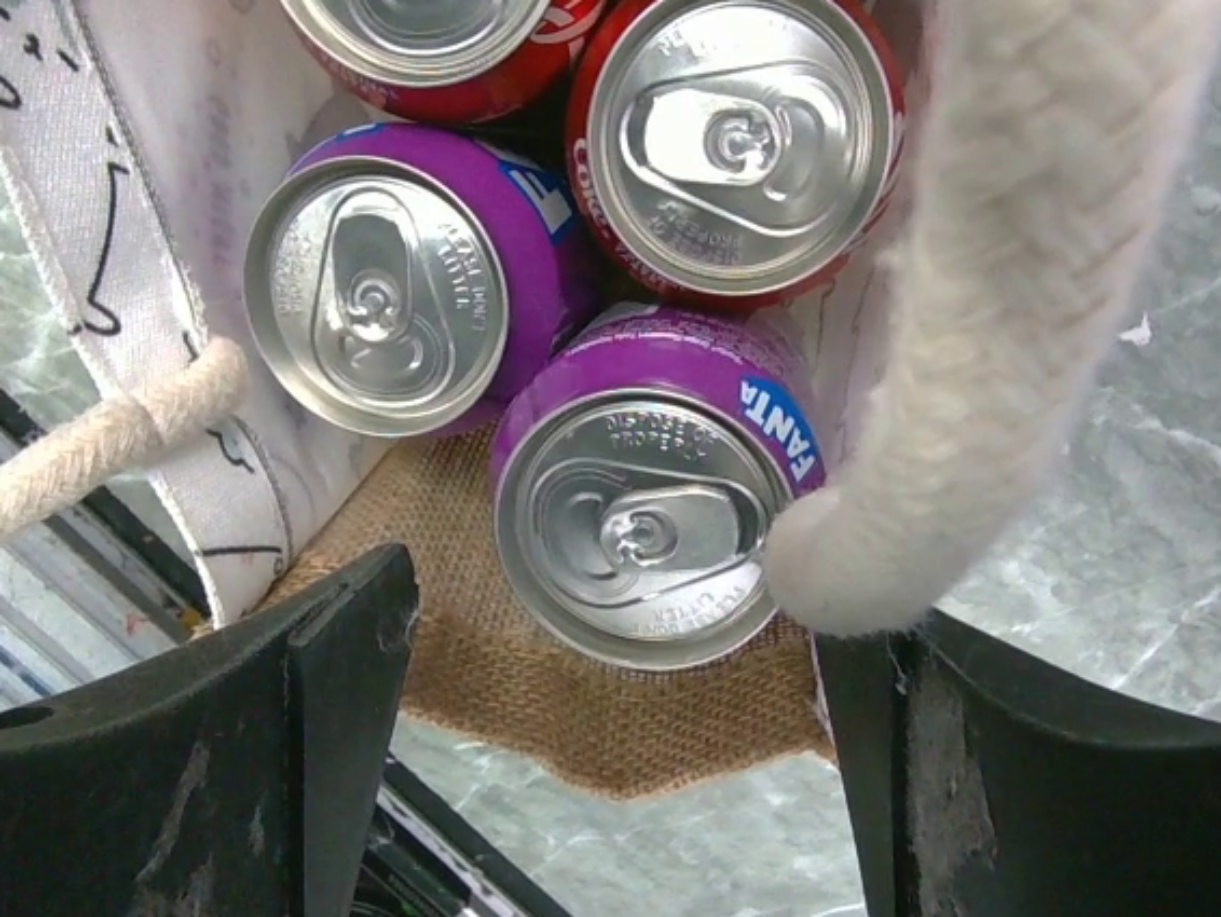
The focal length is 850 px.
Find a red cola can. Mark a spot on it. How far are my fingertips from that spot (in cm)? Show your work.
Where the fingertips would meet: pixel (628, 556), depth ~ 14.9 cm
Red cola can: pixel (738, 104), depth ~ 14.7 cm
Forward = object depth - fingertip depth = 14.7 - 14.9 = -0.2 cm
Right of the fingertips ~ 1.9 cm
Down from the fingertips ~ -7.8 cm
Total distance = sqrt(forward**2 + right**2 + down**2) = sqrt((-0.2)**2 + 1.9**2 + (-7.8)**2) = 8.0 cm
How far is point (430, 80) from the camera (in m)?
0.149
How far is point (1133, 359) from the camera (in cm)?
27.4
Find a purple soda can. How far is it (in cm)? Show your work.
Location: (421, 262)
Opposite edges: (295, 399), (519, 159)
Apparent span = sqrt((519 - 295)**2 + (399 - 159)**2) = 328 px
Actual span ~ 6.5 cm
Distance = focal length * actual span / apparent span = 850 * 6.5 / 328 = 16.8 cm
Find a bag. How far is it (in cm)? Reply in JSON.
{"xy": [143, 83], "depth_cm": 16.6}
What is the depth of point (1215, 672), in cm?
31.5
